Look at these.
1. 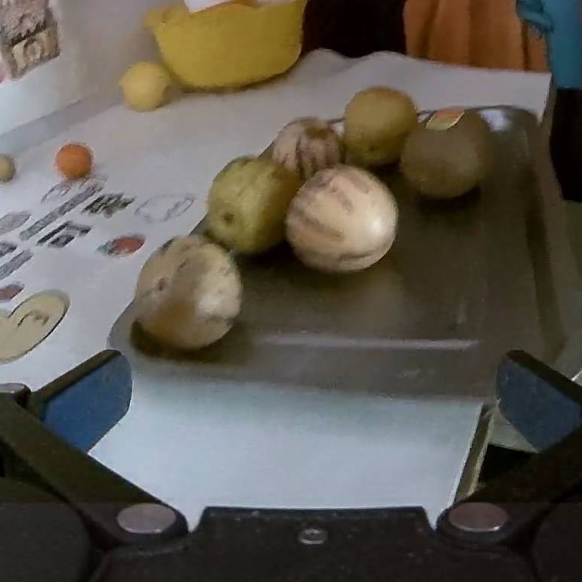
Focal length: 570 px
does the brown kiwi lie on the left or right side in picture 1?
Right
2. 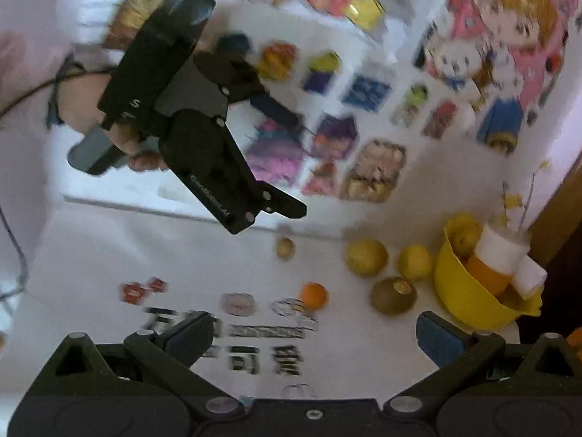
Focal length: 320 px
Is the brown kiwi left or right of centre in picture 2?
Right
